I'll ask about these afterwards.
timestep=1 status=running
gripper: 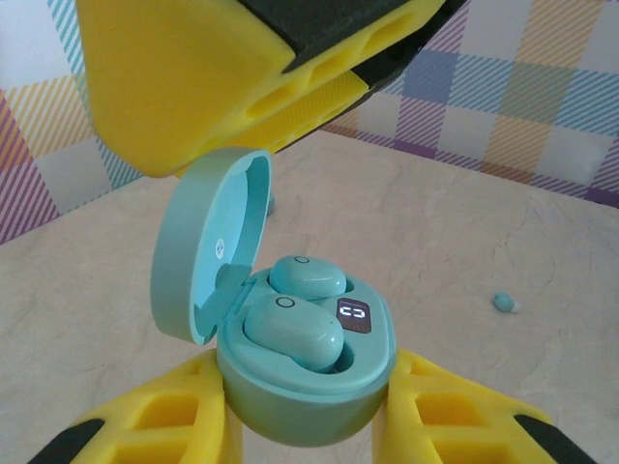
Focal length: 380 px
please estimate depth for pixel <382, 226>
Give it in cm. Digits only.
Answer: 51.4
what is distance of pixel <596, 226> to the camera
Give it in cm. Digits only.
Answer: 52.0
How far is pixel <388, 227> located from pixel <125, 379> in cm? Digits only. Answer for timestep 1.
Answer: 35.3
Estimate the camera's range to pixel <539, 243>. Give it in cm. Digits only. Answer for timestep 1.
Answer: 49.0
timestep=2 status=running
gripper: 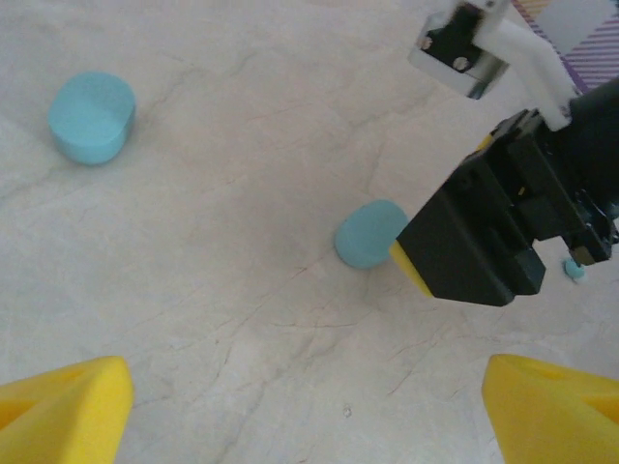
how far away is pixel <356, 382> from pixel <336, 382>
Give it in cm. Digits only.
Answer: 1.4
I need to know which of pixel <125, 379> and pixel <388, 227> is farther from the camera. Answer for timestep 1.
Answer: pixel <388, 227>
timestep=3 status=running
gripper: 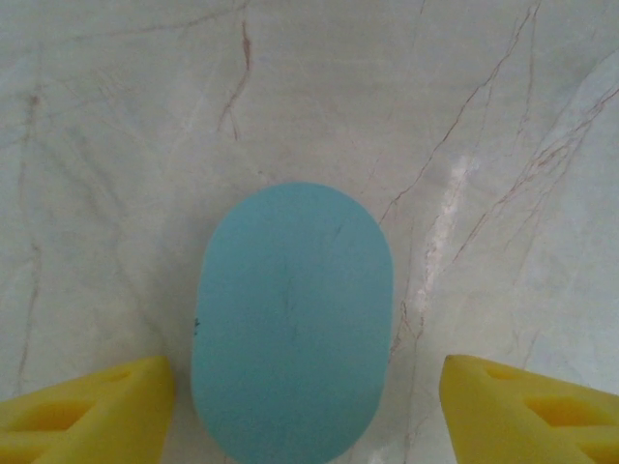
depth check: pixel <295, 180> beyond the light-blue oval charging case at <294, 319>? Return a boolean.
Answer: True
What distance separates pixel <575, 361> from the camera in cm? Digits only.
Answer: 11.2
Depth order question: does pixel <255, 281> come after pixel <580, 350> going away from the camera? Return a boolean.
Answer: False
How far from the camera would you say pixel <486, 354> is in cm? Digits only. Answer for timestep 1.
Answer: 35.4
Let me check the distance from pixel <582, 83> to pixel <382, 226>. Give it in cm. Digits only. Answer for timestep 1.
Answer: 39.4
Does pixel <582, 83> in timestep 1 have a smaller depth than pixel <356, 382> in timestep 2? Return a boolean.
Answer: False
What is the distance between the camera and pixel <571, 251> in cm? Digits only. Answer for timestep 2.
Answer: 15.4
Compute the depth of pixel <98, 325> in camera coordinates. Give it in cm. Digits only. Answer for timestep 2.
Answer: 20.0
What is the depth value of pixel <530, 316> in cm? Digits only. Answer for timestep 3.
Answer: 11.0
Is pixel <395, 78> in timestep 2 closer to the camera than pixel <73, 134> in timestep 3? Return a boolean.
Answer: False
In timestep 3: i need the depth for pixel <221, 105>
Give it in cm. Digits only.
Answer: 9.8
